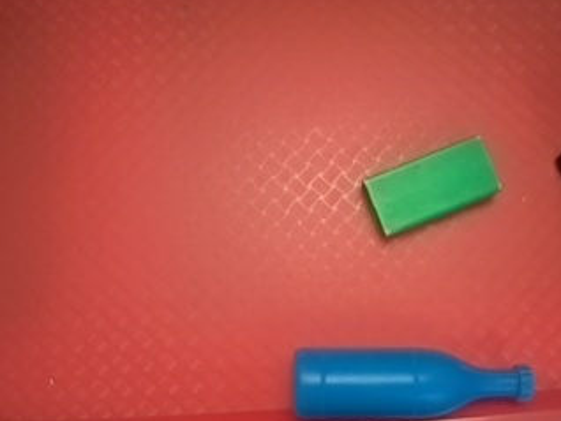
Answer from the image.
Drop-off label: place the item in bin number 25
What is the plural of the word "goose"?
The plural of "goose" is "geese".

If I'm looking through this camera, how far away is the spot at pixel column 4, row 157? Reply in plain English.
The depth is 0.307 meters.

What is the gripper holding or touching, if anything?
The gripper isn't seen holding or touching anything in this photo.

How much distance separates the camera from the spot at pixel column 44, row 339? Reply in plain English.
0.287 meters, roughly.

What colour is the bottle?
The bottle is blue.

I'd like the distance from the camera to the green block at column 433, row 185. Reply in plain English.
About 0.281 meters from the camera.

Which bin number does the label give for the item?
The label gives bin number 25.

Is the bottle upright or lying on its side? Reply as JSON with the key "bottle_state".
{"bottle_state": "lying on its side"}

